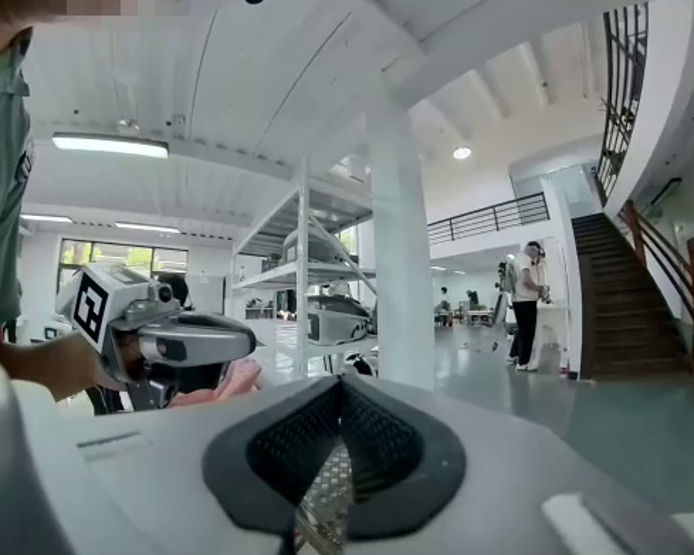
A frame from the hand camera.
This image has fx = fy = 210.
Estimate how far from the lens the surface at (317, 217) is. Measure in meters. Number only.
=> 1.65
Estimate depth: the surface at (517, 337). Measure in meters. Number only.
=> 2.55
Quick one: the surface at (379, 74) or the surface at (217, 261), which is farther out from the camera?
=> surface at (217, 261)
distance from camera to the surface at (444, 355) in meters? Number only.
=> 3.35
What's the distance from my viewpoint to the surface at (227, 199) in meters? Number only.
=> 3.34
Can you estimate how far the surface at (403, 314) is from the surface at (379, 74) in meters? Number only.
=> 1.77
